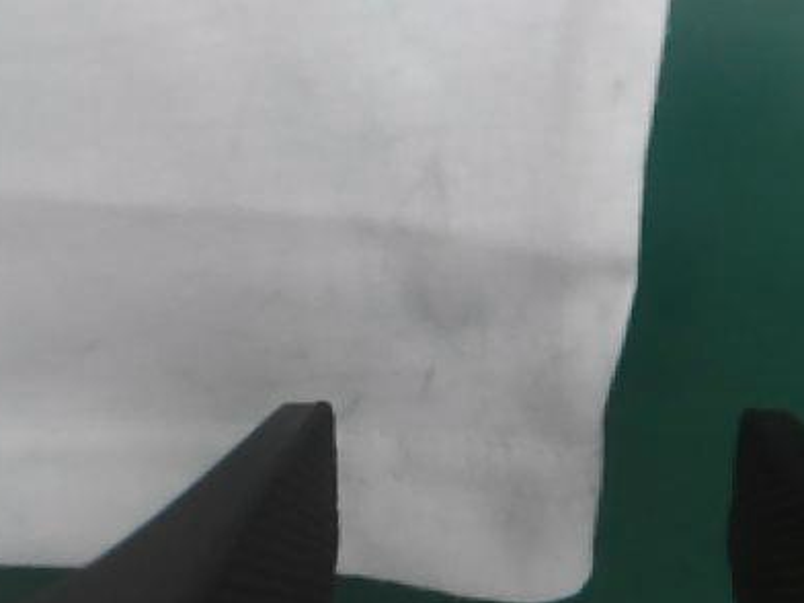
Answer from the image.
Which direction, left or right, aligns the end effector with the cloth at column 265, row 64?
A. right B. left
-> B. left
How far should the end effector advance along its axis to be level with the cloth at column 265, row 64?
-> 1.6 centimetres
